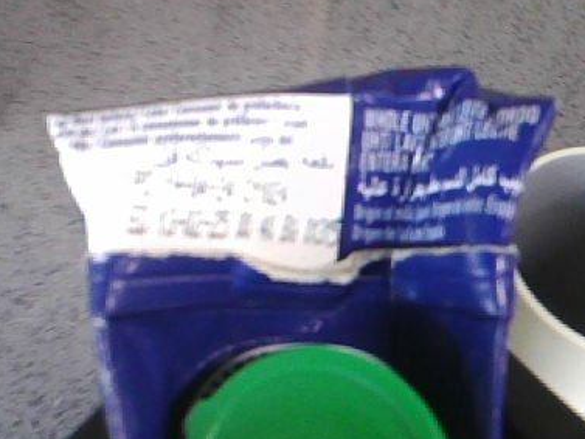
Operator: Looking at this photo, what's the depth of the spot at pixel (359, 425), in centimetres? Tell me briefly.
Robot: Maybe 8.1 centimetres.
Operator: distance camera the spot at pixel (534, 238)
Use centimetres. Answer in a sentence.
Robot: I'd say 30.2 centimetres.
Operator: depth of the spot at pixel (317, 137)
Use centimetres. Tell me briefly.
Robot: 8.7 centimetres, roughly.
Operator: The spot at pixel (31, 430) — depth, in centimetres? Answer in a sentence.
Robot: The depth is 30.4 centimetres.
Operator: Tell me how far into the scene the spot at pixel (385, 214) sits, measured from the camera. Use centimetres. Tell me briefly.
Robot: Roughly 8.9 centimetres from the viewpoint.
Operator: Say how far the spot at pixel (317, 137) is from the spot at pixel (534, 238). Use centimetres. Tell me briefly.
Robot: Close to 23.6 centimetres.
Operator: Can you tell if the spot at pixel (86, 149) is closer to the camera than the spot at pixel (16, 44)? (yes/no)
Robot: Yes
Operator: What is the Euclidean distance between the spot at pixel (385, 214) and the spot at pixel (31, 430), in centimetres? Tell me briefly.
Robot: Roughly 25.5 centimetres.
